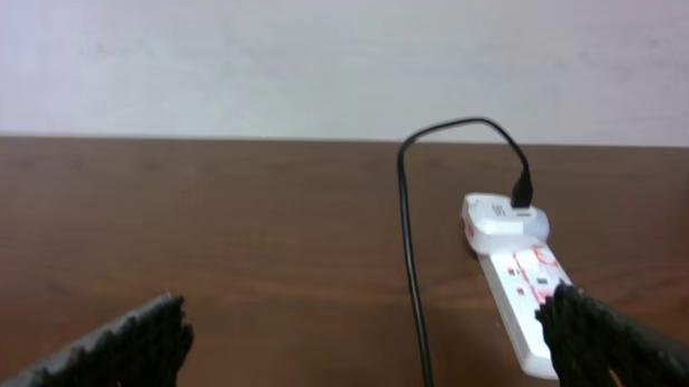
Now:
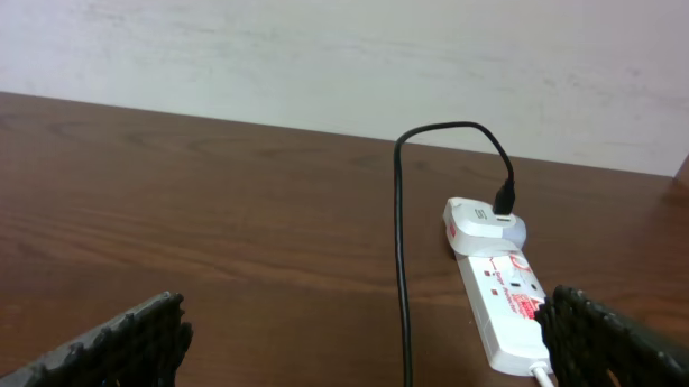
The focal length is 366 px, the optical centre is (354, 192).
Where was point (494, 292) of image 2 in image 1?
[520, 291]
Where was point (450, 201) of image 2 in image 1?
[467, 198]
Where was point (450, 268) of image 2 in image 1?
[473, 269]
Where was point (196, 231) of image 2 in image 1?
[215, 254]
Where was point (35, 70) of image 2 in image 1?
[52, 109]
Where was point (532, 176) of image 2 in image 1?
[552, 162]
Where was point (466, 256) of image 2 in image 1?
[487, 255]
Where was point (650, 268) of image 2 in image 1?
out of view
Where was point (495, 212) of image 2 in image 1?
[514, 206]
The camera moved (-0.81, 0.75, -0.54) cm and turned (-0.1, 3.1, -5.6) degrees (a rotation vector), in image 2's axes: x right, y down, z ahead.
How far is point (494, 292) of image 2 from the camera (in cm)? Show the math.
In image 1: (520, 291)
Lens distortion: small
Without the rotation = (520, 291) rotated by (0.1, -3.1, 5.6) degrees = (487, 303)
Shift in y = 303 - 292 = 11 px
Pixels from centre = 303 - 192 = 111 px
Depth = (focal length · move down - pixels from centre · move ahead) / shift = (366 · 0.75 - 111 · (-0.54)) / 11 = (274.5 - (-59.94)) / 11 = 334.44 / 11 = 30.4 cm
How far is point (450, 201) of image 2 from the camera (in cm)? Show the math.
In image 1: (467, 198)
Lens distortion: small
Without the rotation = (467, 198) rotated by (0.1, -3.1, 5.6) degrees = (445, 207)
Shift in y = 207 - 201 = 6 px, too small to triangulate
Depth by eye ≈ 41.6 cm
